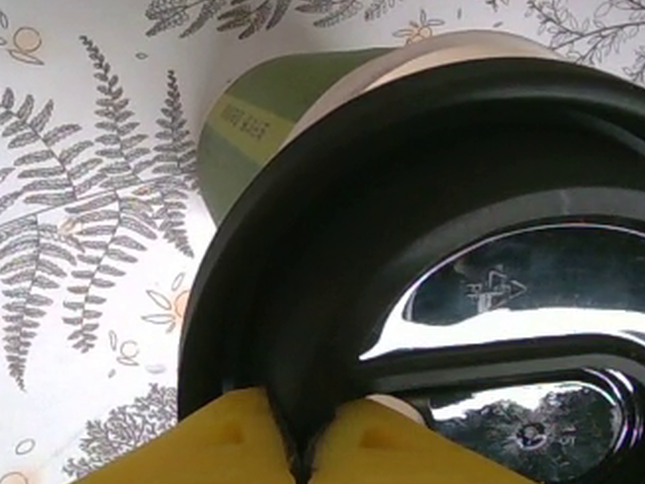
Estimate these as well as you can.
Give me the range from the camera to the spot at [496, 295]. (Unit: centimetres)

9.1 cm.

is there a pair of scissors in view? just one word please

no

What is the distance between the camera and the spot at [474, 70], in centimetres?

9.2 cm.

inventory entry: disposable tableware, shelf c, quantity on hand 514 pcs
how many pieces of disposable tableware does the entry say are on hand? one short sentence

there are 514 pcs on hand.

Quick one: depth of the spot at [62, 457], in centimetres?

26.0 cm.

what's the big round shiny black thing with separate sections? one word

plate

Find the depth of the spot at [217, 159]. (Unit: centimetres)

22.1 cm.

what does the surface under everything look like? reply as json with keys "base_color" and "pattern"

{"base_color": "white", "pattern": "ferns and small orange flowers"}

